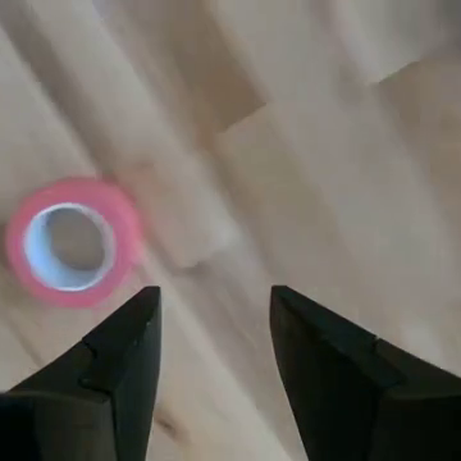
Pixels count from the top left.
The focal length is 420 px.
Ignore everything else; how wide is the pink tape roll seen at <69, 287>? Give it in centimetres.
6.7cm wide.
